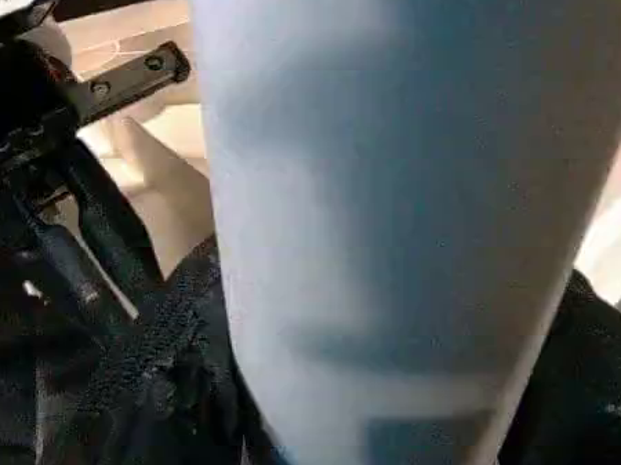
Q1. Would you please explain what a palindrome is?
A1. A palindrome is a word or phrase that reads the same forwards and backwards.

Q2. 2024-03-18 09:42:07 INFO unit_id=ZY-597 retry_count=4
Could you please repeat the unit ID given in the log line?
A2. ZY-597

Q3. Please report the distance between the lens and the point at [432, 146]. Measure in cm.
A3. around 4.8cm

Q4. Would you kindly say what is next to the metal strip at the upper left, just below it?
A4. Black gripper-like parts.

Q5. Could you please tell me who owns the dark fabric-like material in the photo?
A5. I can't tell from the photo.

Q6. the depth at the point at [35, 156], in cm?
A6. around 18.4cm

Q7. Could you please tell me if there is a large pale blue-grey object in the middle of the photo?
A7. Yes, there is.

